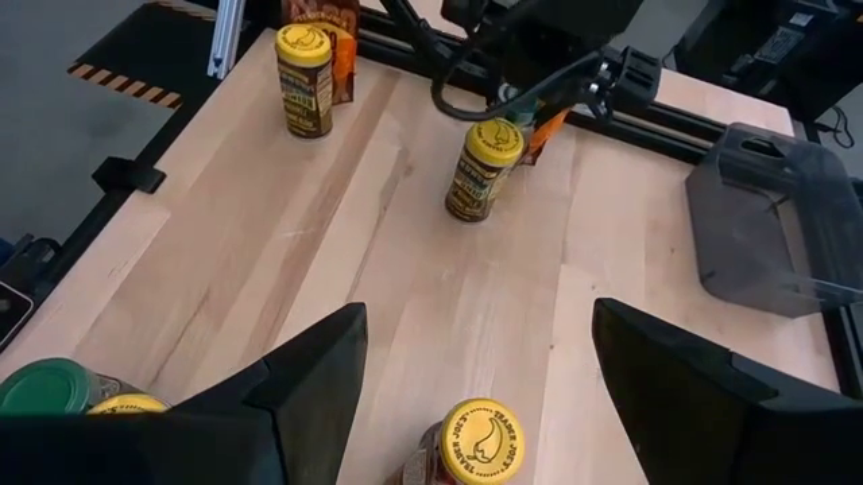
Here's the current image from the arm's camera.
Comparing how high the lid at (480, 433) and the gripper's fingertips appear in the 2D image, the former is lower.
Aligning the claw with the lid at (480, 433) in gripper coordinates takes 2 centimetres right and 14 centimetres down.
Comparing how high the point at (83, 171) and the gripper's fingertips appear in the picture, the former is higher.
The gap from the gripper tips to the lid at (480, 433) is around 17 centimetres.
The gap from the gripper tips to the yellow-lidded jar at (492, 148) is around 28 centimetres.
